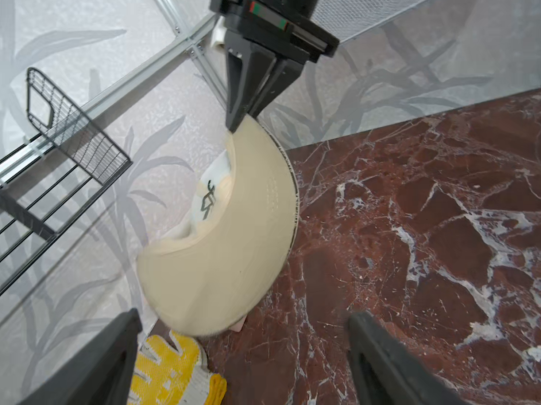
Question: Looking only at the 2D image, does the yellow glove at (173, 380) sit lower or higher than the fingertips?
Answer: Lower.

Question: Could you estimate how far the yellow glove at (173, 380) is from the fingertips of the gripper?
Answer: About 398 millimeters.

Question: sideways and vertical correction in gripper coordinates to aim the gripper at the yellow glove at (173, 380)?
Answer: Left by 108 millimeters, down by 349 millimeters.

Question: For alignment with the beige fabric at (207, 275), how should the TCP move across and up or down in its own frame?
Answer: Left by 27 millimeters, down by 61 millimeters.

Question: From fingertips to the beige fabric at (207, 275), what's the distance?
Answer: About 106 millimeters.

